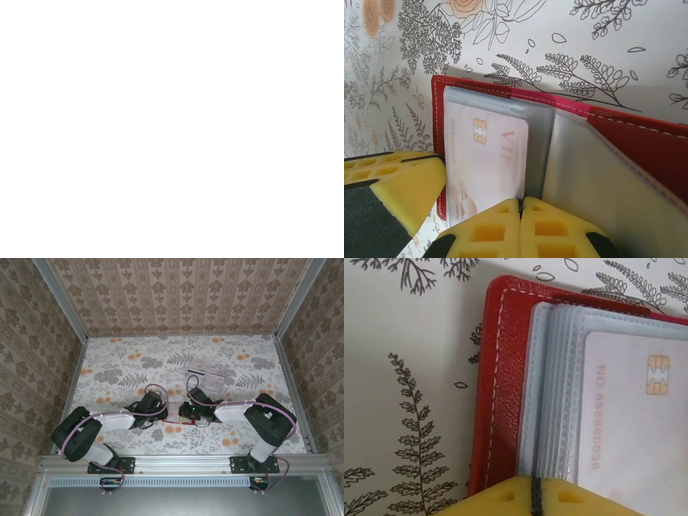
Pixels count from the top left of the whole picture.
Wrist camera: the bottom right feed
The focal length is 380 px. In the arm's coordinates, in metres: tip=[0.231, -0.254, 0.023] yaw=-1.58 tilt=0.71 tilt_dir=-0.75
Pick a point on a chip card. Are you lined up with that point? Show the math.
Chip card: at (652, 416)
Going straight down, the gripper lands at: (515, 486)
Error right in the image ≈ 0.036 m
Error up in the image ≈ 0.018 m
Image right, in the arm's axes = (cos(yaw), sin(yaw)) = (cos(-1.58), sin(-1.58)) = (-0.009, -1.000)
Image up, in the arm's axes = (-sin(yaw), cos(yaw)) = (1.000, -0.009)
Move = error right × image right + error up × image up = 0.036 × (-0.009, -1.000) + 0.018 × (1.000, -0.009) = (0.018, -0.036) m
Goal = tip + move = (0.231, -0.254) + (0.018, -0.036) = (0.249, -0.290) m
Length of the move = √(0.018² + (-0.036)²) = 0.040 m
Lined up (within 0.02 m)? 0.040 ≥ 0.02, so no
